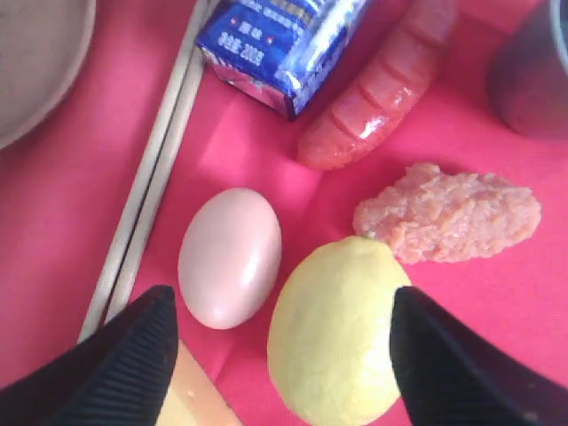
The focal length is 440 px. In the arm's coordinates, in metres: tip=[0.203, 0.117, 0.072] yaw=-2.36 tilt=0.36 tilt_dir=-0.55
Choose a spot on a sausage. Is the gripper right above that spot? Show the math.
Sausage: pixel (401, 71)
Where the gripper would land: (294, 284)
Error right in the picture ≈ 0.041 m
Error up in the picture ≈ 0.086 m
Picture right, in the arm's axes = (cos(yaw), sin(yaw)) = (cos(-2.36), sin(-2.36)) = (-0.710, -0.704)
Picture up, in the arm's axes = (-sin(yaw), cos(yaw)) = (0.704, -0.710)
Move = error right × picture right + error up × picture up = 0.041 × (-0.710, -0.704) + 0.086 × (0.704, -0.710) = (0.031, -0.090) m
Target = tip + move = (0.203, 0.117) + (0.031, -0.090) = (0.234, 0.027) m
Length of the move = √(0.031² + (-0.090)²) = 0.095 m
Lined up (within 0.02 m)? 0.095 ≥ 0.02, so no
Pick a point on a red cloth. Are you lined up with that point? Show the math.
Red cloth: pixel (66, 177)
Where the gripper would land: (294, 284)
Error right in the picture ≈ -0.112 m
Error up in the picture ≈ 0.041 m
Picture right, in the arm's axes = (cos(yaw), sin(yaw)) = (cos(-2.36), sin(-2.36)) = (-0.710, -0.704)
Picture up, in the arm's axes = (-sin(yaw), cos(yaw)) = (0.704, -0.710)
Move = error right × picture right + error up × picture up = -0.112 × (-0.710, -0.704) + 0.041 × (0.704, -0.710) = (0.108, 0.050) m
Target = tip + move = (0.203, 0.117) + (0.108, 0.050) = (0.311, 0.167) m
Length of the move = √(0.108² + 0.050²) = 0.119 m
Lined up (within 0.02 m)? 0.119 ≥ 0.02, so no
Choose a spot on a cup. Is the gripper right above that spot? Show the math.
Cup: pixel (527, 79)
Where the gripper would land: (294, 284)
Error right in the picture ≈ 0.081 m
Error up in the picture ≈ 0.077 m
Picture right, in the arm's axes = (cos(yaw), sin(yaw)) = (cos(-2.36), sin(-2.36)) = (-0.710, -0.704)
Picture up, in the arm's axes = (-sin(yaw), cos(yaw)) = (0.704, -0.710)
Move = error right × picture right + error up × picture up = 0.081 × (-0.710, -0.704) + 0.077 × (0.704, -0.710) = (-0.003, -0.112) m
Target = tip + move = (0.203, 0.117) + (-0.003, -0.112) = (0.200, 0.005) m
Length of the move = √((-0.003)² + (-0.112)²) = 0.112 m
Lined up (within 0.02 m)? 0.112 ≥ 0.02, so no
